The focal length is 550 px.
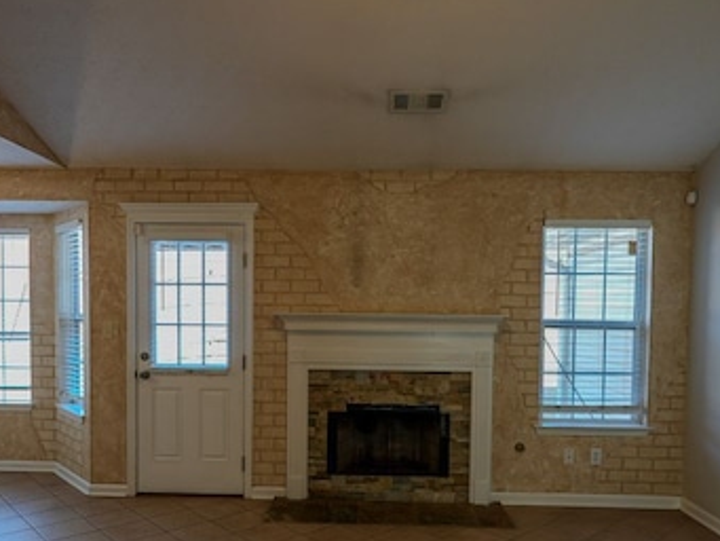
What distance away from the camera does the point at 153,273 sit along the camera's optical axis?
4.16 meters

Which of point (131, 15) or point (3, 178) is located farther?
point (3, 178)

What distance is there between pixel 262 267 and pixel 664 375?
3057mm

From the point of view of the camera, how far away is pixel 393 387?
400 cm

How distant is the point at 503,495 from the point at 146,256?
3.22 metres

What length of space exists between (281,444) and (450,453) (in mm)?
1267

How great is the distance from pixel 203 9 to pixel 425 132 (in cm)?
153

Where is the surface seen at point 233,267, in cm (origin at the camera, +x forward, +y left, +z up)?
(415, 95, 0)

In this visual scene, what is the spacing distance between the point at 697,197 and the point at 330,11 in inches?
113

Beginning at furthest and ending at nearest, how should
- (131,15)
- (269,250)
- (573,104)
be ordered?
(269,250), (573,104), (131,15)

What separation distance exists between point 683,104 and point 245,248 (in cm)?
299

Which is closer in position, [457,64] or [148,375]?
[457,64]

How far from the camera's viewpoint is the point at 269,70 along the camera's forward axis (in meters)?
3.27

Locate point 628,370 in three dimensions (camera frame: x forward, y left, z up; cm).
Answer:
(407, -201, -77)

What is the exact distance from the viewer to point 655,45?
309 cm

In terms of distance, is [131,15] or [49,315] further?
[49,315]

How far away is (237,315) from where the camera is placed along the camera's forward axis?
4122 mm

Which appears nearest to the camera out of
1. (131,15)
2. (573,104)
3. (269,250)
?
(131,15)

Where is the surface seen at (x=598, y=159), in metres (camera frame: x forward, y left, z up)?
(3.99, -1.67, 0.75)

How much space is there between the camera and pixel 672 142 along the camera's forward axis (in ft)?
12.5

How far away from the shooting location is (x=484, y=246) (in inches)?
161

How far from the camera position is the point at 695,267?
3.96 metres

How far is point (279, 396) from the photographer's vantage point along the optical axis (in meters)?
4.04
